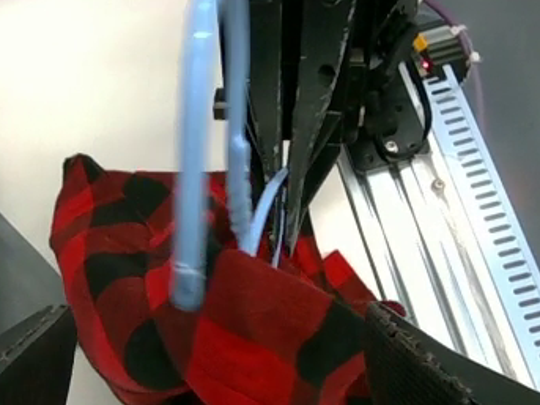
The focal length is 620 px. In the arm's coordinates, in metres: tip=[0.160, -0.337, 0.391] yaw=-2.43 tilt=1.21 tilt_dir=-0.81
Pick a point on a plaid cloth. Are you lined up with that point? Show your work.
Plaid cloth: pixel (260, 371)
Going straight down, the gripper lands at: (218, 329)
Gap right in the image: about 0.011 m
Gap up in the image: about -0.011 m
Image right, in the arm's axes = (cos(yaw), sin(yaw)) = (cos(-2.43), sin(-2.43)) = (-0.757, -0.653)
Image up, in the arm's axes = (-sin(yaw), cos(yaw)) = (0.653, -0.757)
Move = gap right * image right + gap up * image up = 0.011 * (-0.757, -0.653) + (-0.011) * (0.653, -0.757) = (-0.016, 0.001) m
New position = tip + move = (0.160, -0.337) + (-0.016, 0.001) = (0.144, -0.336) m
Length of the move = sqrt((-0.016)^2 + 0.001^2) = 0.016 m
Lined up (within 0.02 m)? 0.016 < 0.02, so yes
